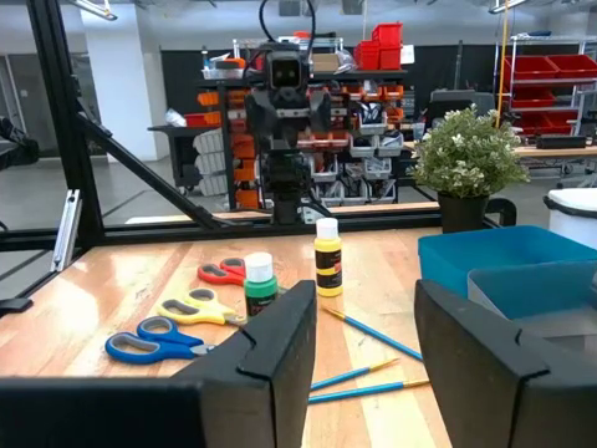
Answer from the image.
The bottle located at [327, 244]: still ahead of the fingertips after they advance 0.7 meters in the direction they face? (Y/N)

N

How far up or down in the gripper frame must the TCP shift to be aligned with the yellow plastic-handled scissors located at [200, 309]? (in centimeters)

You'd move 20.8 centimeters down.

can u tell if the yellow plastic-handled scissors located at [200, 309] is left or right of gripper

The yellow plastic-handled scissors located at [200, 309]? left.

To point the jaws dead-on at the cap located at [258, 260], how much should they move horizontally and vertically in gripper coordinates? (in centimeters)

Shift 7.7 centimeters to the left and 11.3 centimeters down.

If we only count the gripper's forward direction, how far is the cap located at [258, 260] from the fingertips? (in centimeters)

I'd say 26.1 centimeters.

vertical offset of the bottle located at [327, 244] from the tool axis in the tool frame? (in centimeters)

You'd move 14.2 centimeters down.

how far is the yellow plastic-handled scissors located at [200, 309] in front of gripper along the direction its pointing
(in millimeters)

Something like 326 millimeters.

